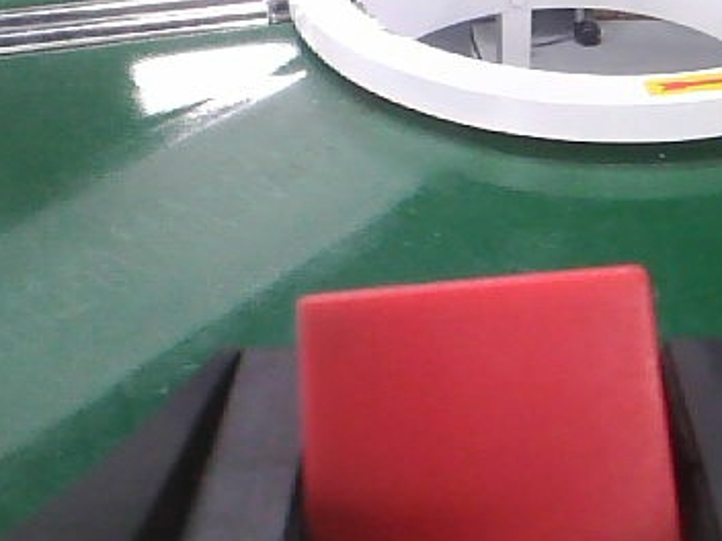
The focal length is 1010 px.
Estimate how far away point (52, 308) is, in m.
0.58
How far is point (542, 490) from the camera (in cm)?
10.1
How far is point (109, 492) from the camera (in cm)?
9.2
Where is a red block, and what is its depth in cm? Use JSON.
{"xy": [493, 509], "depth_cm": 10.1}
